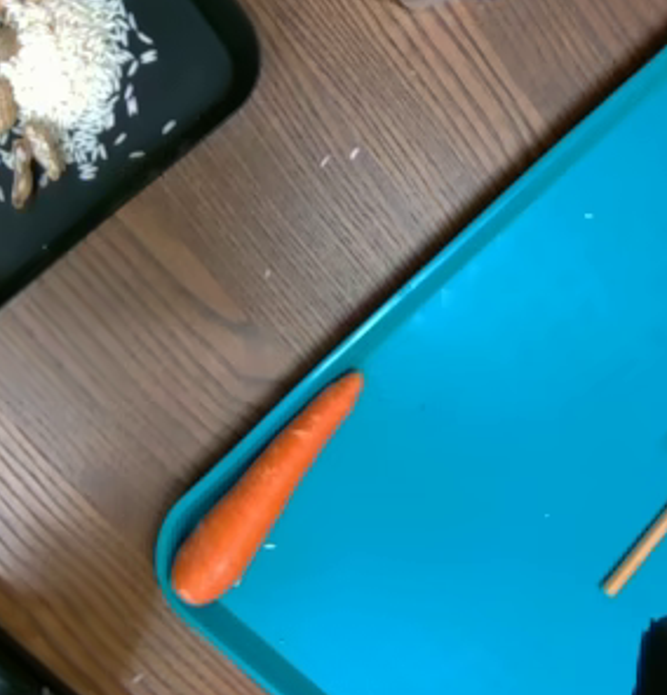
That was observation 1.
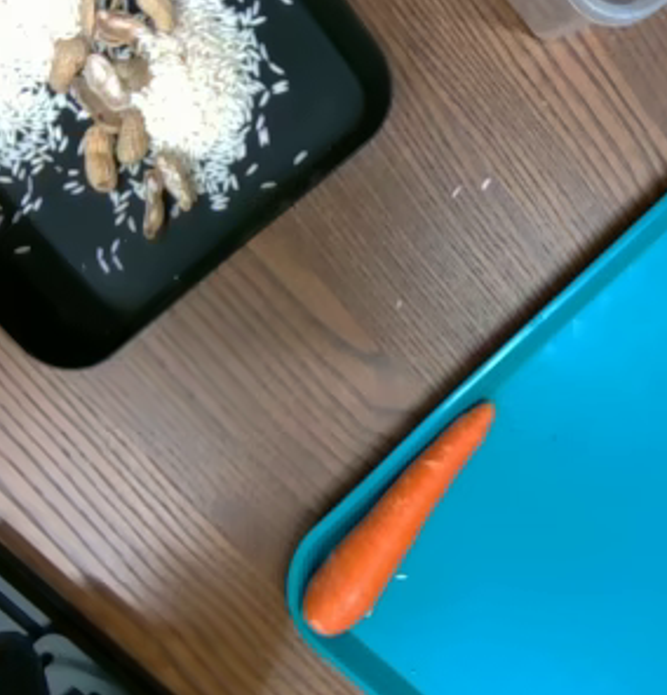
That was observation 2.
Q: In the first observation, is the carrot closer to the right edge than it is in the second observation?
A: no
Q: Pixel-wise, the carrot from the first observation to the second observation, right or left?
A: right
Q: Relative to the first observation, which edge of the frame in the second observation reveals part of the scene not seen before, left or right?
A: left
